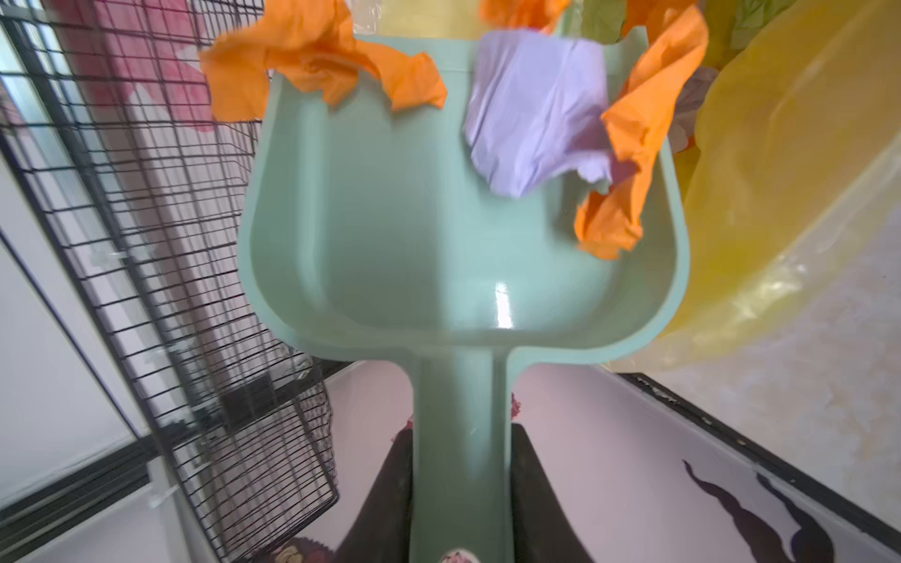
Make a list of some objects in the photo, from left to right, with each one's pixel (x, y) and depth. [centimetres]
- crumpled orange paper: [312, 43], 11.5 cm
- crumpled purple paper: [538, 101], 11.6 cm
- crumpled orange paper: [637, 124], 9.9 cm

